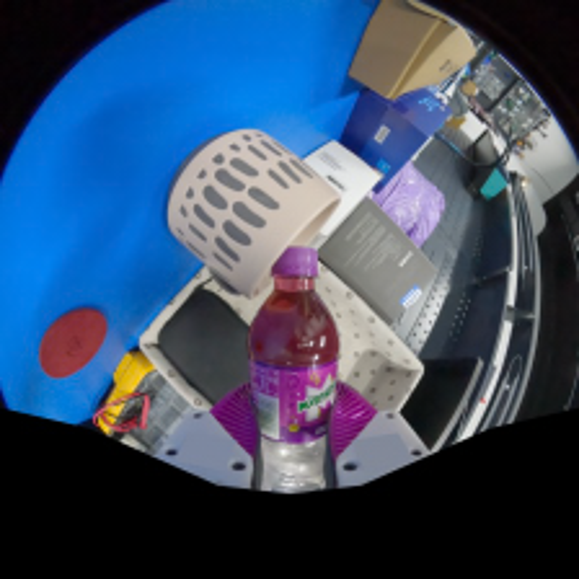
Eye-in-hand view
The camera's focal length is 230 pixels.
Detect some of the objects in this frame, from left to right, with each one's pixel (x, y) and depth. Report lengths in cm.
- black pouch: [205, 339], 25.8 cm
- beige perforated basket: [244, 197], 10.5 cm
- white box: [352, 179], 26.9 cm
- gray box: [368, 252], 35.4 cm
- beige plastic tray: [373, 360], 36.3 cm
- dark blue box: [383, 133], 23.4 cm
- purple plastic bag: [409, 197], 38.2 cm

